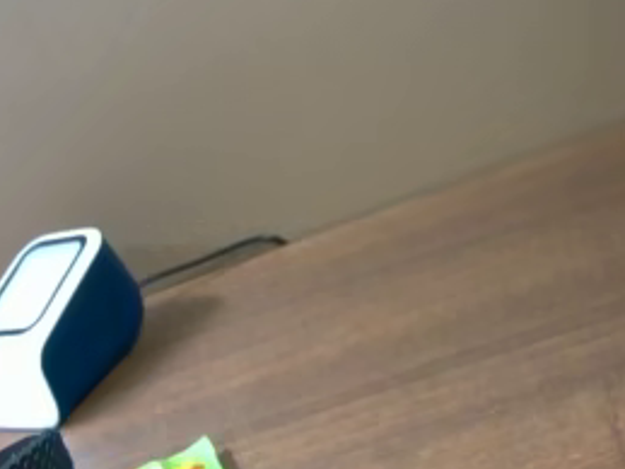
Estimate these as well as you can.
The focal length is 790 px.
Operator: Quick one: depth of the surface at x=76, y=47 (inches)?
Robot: Approximately 23.6 inches.
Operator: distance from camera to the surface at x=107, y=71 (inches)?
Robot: Approximately 23.9 inches.
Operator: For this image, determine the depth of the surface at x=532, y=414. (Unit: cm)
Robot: Approximately 36.7 centimetres.
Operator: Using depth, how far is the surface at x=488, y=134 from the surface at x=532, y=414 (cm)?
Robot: Approximately 29.4 centimetres.
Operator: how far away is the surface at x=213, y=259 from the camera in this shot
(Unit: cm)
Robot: Approximately 67.6 centimetres.
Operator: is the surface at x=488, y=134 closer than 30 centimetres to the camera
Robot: No.
